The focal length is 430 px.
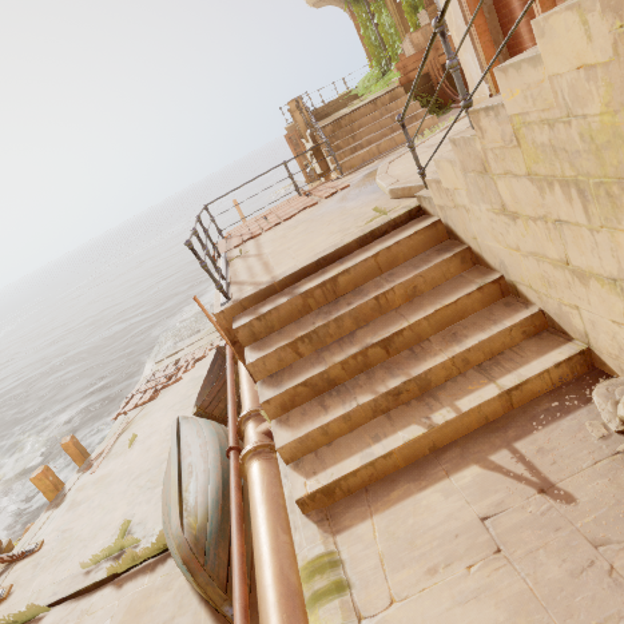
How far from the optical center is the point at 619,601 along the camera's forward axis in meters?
2.65

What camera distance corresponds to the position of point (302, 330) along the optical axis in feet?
16.6

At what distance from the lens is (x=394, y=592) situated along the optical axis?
10.4 feet

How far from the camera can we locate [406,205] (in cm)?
587

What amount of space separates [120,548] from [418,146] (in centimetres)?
941

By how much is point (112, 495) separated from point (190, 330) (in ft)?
55.2

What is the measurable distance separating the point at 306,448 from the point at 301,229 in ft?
14.1

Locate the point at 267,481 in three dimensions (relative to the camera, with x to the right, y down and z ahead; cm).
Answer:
(-60, 216, 567)

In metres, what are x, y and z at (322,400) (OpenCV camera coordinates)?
(0.09, 0.91, 4.62)

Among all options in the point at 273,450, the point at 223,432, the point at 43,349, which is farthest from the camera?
the point at 43,349

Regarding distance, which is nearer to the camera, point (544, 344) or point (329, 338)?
point (544, 344)

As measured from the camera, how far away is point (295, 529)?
3910 mm

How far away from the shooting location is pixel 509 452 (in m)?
3.71

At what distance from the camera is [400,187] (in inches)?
243

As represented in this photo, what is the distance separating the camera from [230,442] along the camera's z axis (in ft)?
22.8

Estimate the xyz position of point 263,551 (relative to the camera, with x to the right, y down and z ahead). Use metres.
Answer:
(-0.55, 2.54, 4.77)

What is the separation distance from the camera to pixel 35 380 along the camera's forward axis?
123 ft

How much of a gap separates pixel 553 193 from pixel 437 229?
2.12m

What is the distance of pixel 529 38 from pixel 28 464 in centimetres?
2534

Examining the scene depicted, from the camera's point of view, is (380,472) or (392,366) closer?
(380,472)

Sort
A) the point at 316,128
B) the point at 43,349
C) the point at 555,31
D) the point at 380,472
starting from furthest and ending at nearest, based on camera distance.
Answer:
the point at 43,349, the point at 316,128, the point at 380,472, the point at 555,31

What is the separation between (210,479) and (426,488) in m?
4.07
